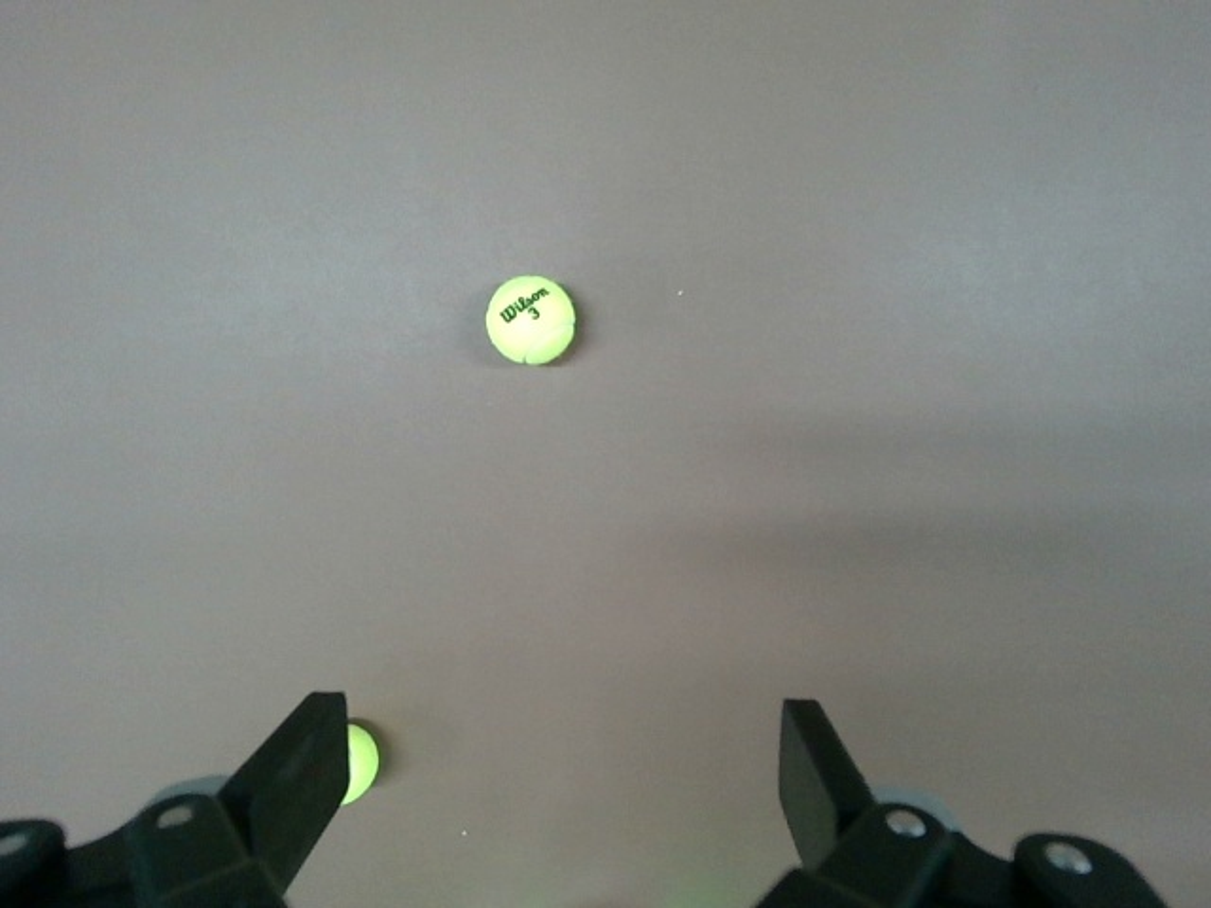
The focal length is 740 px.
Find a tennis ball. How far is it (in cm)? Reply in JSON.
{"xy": [532, 316], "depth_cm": 54.7}
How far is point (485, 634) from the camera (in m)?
0.649
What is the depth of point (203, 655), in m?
0.654
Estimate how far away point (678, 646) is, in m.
0.649
